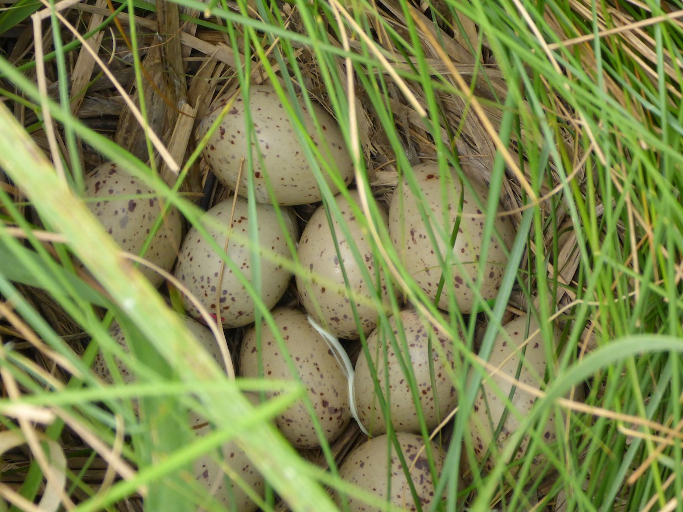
Question: Along the viewing direction, how far away is the egg seen at 519,399? Measure in meters.
Answer: roughly 0.237 m

Question: Checking: how far is point 73,226 from my camera right now? Measure in meters.
Answer: roughly 0.137 m

Question: Guess how far point 161,11 is from the lens. Measure in meters.
Answer: roughly 0.257 m

Question: Give the depth of point 278,131 relative to the camera. Measure in meters.
Answer: roughly 0.255 m

Question: Checking: how far is point 122,132 from my camera right now? Measure in meters.
Answer: roughly 0.271 m

Question: distance from point 278,131 to the egg seen at 519,399? Measure in meters.
Answer: roughly 0.099 m

Question: Distance of point 73,226 relative to point 122,132? Measure in meters.
Answer: roughly 0.140 m

